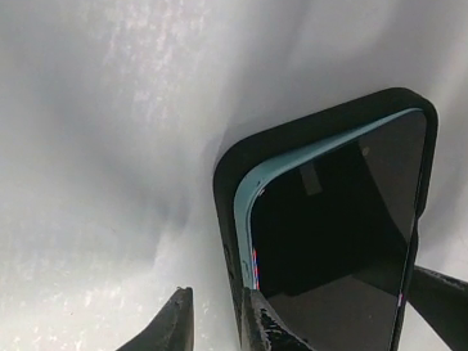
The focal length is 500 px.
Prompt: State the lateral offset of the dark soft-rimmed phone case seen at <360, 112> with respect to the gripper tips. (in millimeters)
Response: 43 millimeters right.

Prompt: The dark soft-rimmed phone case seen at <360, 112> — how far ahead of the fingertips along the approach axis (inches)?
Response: Approx. 1.7 inches.

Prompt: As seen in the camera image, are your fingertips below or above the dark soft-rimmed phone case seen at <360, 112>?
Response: Below.

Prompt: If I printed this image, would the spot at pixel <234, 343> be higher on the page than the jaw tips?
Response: No.

